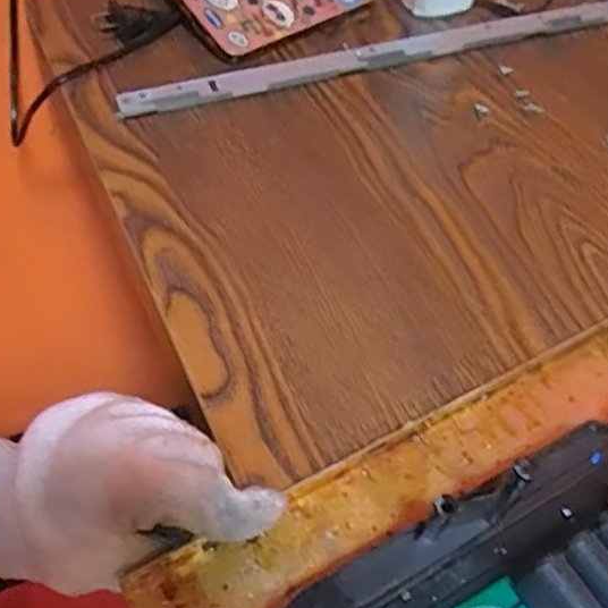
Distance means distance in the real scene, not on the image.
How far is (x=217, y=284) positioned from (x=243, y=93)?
164 mm

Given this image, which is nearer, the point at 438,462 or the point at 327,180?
the point at 438,462

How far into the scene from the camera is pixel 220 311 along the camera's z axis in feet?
1.295

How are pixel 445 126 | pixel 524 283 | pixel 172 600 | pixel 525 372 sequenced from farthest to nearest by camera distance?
1. pixel 445 126
2. pixel 524 283
3. pixel 525 372
4. pixel 172 600

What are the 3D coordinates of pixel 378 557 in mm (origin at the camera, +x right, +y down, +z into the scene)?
(29, 100, 292)

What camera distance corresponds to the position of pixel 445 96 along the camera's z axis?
0.516 metres

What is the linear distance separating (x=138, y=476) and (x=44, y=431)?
5.7cm

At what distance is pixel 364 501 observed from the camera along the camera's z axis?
331mm

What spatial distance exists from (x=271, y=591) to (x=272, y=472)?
0.177 feet

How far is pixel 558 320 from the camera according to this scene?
40.7cm

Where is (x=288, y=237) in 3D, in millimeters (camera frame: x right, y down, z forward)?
(-9, -38, 430)

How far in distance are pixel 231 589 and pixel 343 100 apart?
1.079 feet

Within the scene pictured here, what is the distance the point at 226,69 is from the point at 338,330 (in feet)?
0.730

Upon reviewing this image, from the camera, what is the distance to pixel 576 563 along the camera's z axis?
11.15 inches

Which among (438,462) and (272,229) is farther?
(272,229)

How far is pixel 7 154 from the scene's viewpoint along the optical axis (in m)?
0.745

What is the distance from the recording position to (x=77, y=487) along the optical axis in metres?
0.288

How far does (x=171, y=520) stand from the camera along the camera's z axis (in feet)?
0.938

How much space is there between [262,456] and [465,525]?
0.316 ft

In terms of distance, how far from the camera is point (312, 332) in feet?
1.289

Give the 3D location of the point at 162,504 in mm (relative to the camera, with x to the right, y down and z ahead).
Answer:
(-54, 76, 281)

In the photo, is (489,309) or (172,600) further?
(489,309)

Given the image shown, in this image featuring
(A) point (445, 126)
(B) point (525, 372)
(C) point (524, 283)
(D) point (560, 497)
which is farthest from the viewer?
(A) point (445, 126)
